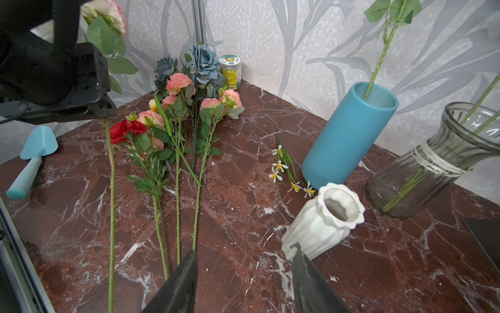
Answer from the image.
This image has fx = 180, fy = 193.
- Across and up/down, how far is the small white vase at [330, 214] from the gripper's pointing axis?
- right by 93 millimeters and down by 49 millimeters
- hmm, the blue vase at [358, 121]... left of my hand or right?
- right
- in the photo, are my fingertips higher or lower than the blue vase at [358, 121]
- lower
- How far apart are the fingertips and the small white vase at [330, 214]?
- ~134 millimeters
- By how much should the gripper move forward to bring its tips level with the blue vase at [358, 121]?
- ~212 millimeters
